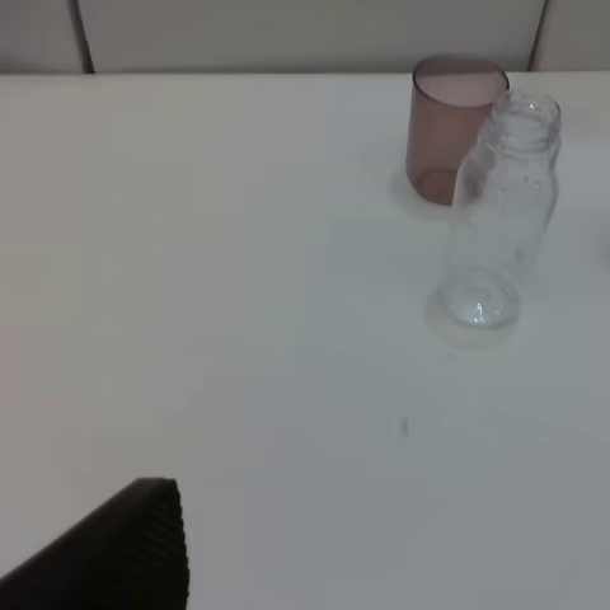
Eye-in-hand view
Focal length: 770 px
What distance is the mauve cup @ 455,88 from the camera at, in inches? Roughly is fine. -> I'd estimate 23 inches.
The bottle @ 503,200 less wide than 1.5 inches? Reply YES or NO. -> NO
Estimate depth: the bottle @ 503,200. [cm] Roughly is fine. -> Close to 44 centimeters.
